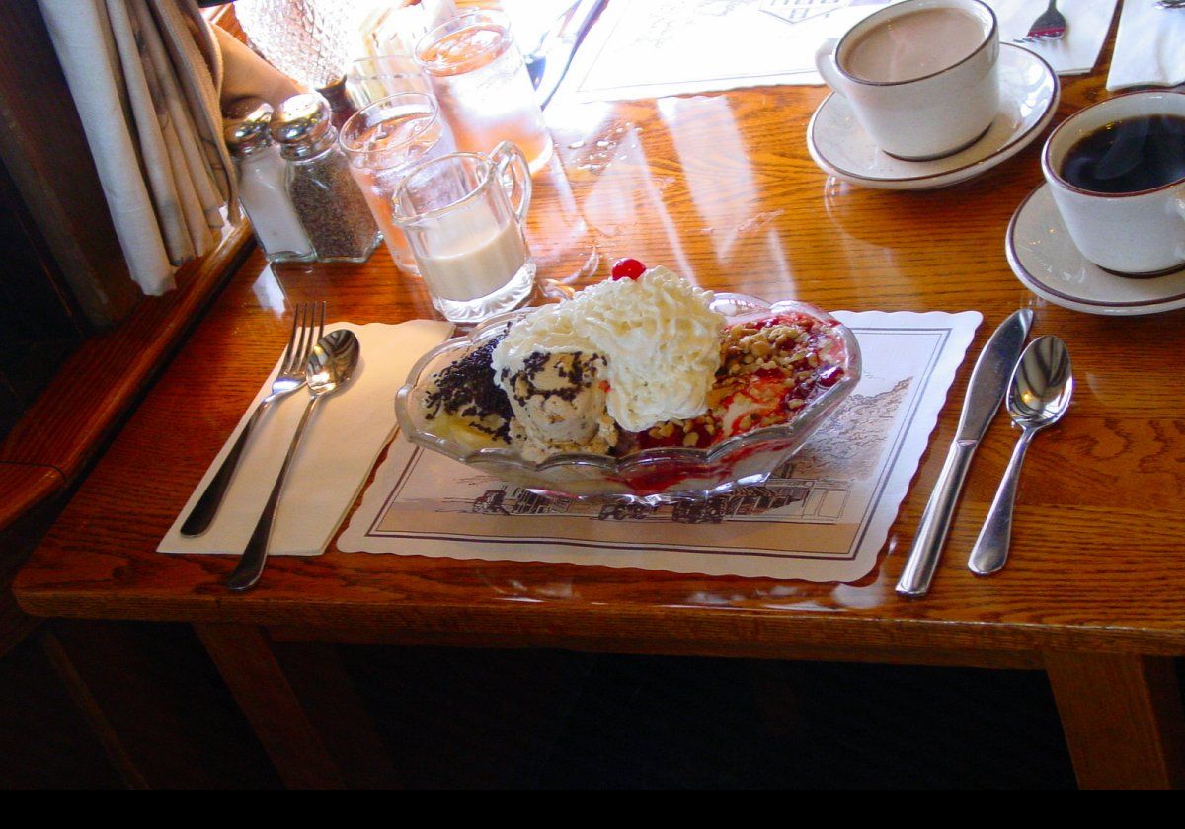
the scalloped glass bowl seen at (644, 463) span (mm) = 212
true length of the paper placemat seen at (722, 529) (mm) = 296
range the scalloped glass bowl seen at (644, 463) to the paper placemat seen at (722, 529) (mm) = 53
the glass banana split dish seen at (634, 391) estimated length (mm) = 223
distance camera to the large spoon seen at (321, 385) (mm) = 998
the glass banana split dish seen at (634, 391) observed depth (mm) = 804
